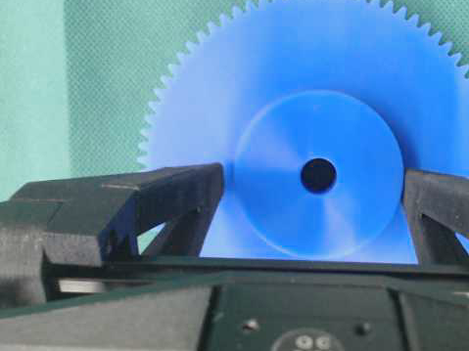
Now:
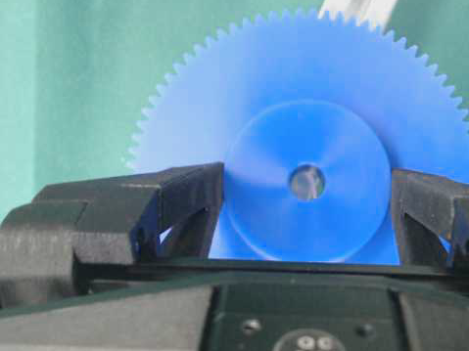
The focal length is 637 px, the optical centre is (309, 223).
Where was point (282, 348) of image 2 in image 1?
moved
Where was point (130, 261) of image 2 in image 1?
moved
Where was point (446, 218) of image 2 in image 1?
moved
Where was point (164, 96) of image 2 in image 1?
moved
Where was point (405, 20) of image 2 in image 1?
out of view
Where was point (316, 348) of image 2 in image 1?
moved
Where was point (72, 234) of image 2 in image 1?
moved
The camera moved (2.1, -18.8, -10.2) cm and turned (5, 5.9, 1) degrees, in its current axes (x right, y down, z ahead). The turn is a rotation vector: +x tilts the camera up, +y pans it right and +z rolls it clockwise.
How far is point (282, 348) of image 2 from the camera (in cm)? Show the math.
Same point in image 1: it moved, so can't triangulate
Estimated depth ≈ 8.5 cm
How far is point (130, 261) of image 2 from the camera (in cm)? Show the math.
Same point in image 1: it moved, so can't triangulate
Estimated depth ≈ 11.8 cm
